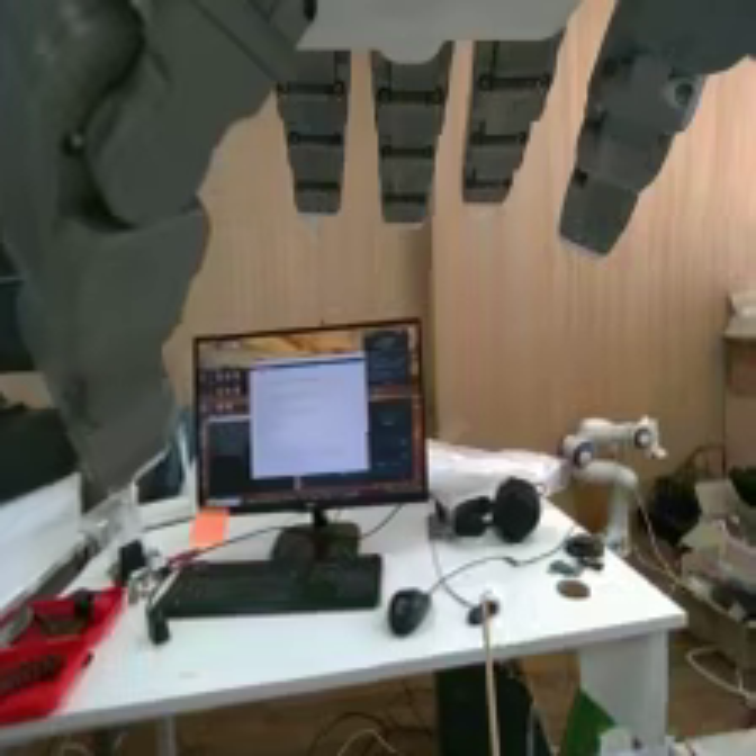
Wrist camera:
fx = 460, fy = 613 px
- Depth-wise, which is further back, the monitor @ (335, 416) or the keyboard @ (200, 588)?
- The monitor.
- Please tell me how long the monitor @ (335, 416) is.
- Around 52.5 centimeters.
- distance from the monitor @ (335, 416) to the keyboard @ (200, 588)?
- Around 38.7 centimeters.
